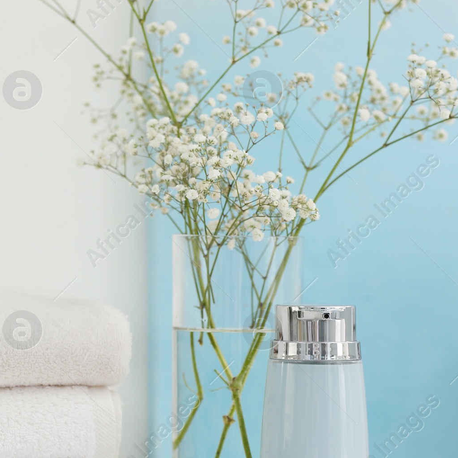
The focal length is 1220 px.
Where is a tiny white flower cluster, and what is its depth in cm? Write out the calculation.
Pixel: (218, 176)
Edges: (121, 135), (315, 219)
Size in pixels = sqrt((315 - 121)^2 + (219 - 135)^2) = 211 px
Actual size ≈ 15.8 cm
Depth = focal length * actual size / size in pixels = 1220 * 15.8 / 211 = 91.4 cm
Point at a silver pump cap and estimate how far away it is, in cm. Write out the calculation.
Pixel: (315, 333)
Edges: (276, 331), (355, 337)
Size in pixels = sqrt((355 - 276)^2 + (337 - 331)^2) = 79 px
Actual size ≈ 5.6 cm
Depth = focal length * actual size / size in pixels = 1220 * 5.6 / 79 = 86.5 cm
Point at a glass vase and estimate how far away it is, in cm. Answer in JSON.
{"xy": [224, 367], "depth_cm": 91.6}
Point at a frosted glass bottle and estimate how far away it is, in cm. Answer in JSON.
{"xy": [314, 424], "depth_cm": 86.2}
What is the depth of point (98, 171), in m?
1.128
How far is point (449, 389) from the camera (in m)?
1.141
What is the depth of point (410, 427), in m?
1.133
